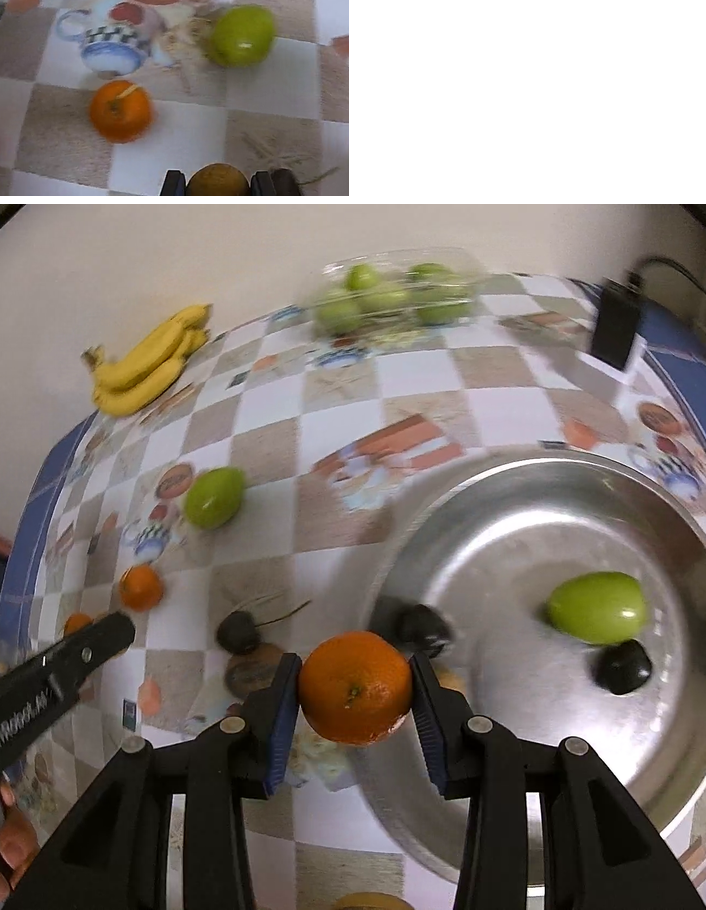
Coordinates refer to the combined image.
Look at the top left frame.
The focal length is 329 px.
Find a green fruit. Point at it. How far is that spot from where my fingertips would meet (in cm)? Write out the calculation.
Where the fingertips would meet: pixel (213, 179), depth ≈ 13.1 cm
Green fruit: pixel (241, 35), depth ≈ 19.8 cm
Ahead = object depth - fingertip depth = 19.8 - 13.1 = 6.7 cm
Right of the fingertips ≈ 1.7 cm
Down from the fingertips ≈ -7.0 cm
Straight-line distance = √(ahead² + right² + down²) = √(6.7² + 1.7² + (-7.0)²) = 9.8 cm
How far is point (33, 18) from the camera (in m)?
0.22
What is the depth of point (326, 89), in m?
0.23
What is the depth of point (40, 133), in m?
0.19
